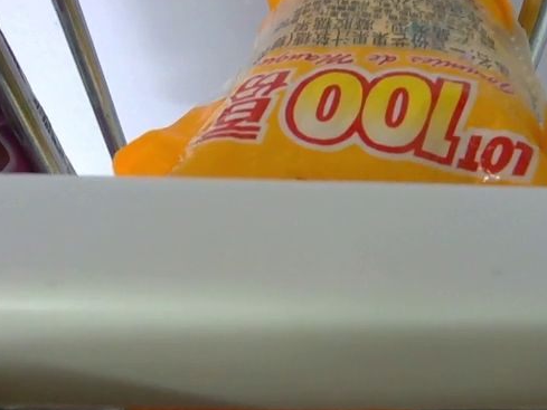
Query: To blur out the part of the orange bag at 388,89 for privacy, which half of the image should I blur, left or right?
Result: Right.
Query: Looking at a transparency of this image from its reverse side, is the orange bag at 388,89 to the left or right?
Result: Left.
